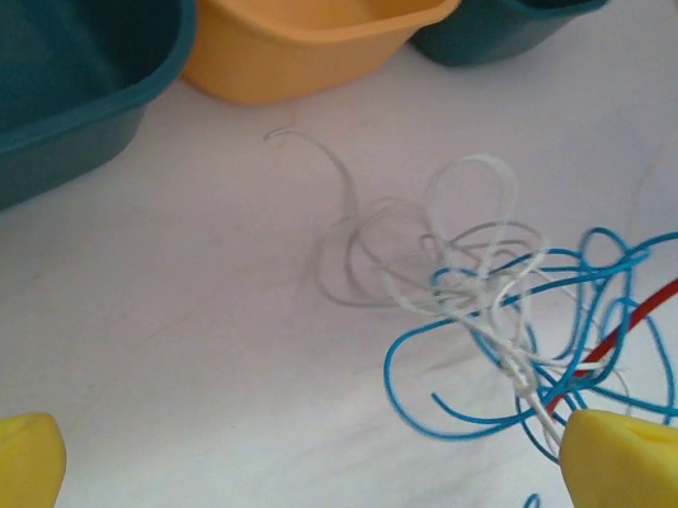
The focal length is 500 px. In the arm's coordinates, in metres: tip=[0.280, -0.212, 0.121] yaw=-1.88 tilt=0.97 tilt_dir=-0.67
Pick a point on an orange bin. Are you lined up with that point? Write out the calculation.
Orange bin: pixel (315, 56)
Spot straight below the gripper: (178, 460)
Offset right in the picture ≈ 0.030 m
Offset up in the picture ≈ 0.156 m
Picture right, in the arm's axes = (cos(yaw), sin(yaw)) = (cos(-1.88), sin(-1.88)) = (-0.304, -0.953)
Picture up, in the arm's axes = (-sin(yaw), cos(yaw)) = (0.953, -0.304)
Move = offset right × picture right + offset up × picture up = 0.030 × (-0.304, -0.953) + 0.156 × (0.953, -0.304) = (0.140, -0.076) m
Goal = tip + move = (0.280, -0.212) + (0.140, -0.076) = (0.420, -0.288) m
Distance to move = √(0.140² + (-0.076)²) = 0.159 m
Lined up (within 0.02 m)? 0.159 ≥ 0.02, so no
